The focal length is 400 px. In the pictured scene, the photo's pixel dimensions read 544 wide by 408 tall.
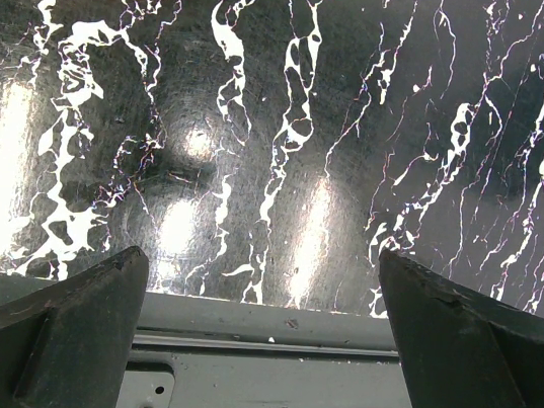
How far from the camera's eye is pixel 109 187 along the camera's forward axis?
0.807 feet

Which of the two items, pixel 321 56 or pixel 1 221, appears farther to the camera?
pixel 321 56

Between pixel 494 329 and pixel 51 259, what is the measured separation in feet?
0.80

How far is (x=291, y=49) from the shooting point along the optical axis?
27.1 centimetres

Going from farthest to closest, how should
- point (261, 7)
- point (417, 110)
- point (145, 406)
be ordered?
point (417, 110) > point (145, 406) > point (261, 7)

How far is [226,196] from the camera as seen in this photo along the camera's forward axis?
0.28m

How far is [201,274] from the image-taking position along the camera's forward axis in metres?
0.28

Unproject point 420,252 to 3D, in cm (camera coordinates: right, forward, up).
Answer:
(13.5, 35.7, -4.4)

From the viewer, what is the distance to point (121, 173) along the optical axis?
0.809 ft

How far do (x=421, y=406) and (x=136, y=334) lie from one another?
0.22 meters

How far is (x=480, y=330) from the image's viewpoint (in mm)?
81

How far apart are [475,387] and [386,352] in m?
0.32

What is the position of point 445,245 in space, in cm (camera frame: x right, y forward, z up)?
(16.2, 36.7, -3.9)

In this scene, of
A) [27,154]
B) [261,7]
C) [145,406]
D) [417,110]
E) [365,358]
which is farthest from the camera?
[365,358]

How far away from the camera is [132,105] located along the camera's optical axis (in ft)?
0.79

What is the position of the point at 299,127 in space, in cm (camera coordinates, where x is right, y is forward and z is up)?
(2.0, 28.6, 5.6)

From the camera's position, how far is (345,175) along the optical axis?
0.31 meters

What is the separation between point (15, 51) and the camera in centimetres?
21.3

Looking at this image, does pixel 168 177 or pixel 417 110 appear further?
pixel 417 110

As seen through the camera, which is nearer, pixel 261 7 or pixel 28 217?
pixel 28 217

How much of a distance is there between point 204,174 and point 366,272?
16.5cm

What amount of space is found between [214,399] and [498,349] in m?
0.28

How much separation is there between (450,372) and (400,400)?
339 millimetres
